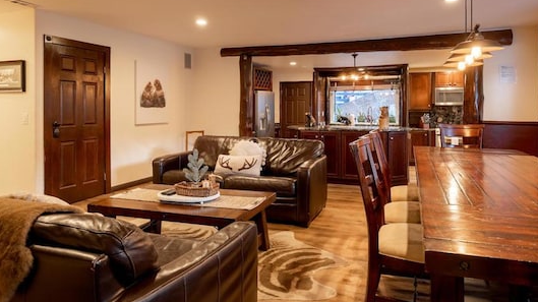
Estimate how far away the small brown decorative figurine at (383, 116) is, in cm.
565.6
